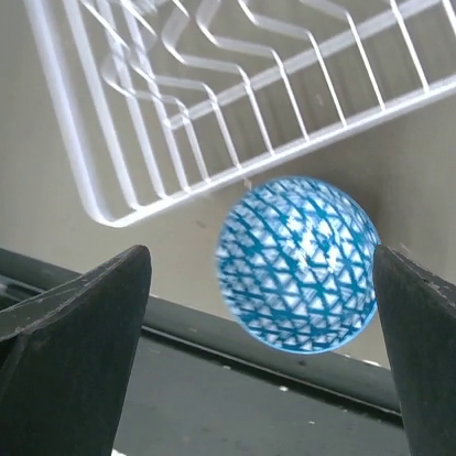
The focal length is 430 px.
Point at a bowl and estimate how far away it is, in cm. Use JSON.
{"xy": [299, 263], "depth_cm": 26.0}
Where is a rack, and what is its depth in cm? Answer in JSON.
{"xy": [282, 50], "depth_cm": 35.0}
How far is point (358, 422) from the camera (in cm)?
33.1
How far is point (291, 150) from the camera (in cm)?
34.9
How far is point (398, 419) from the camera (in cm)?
32.5
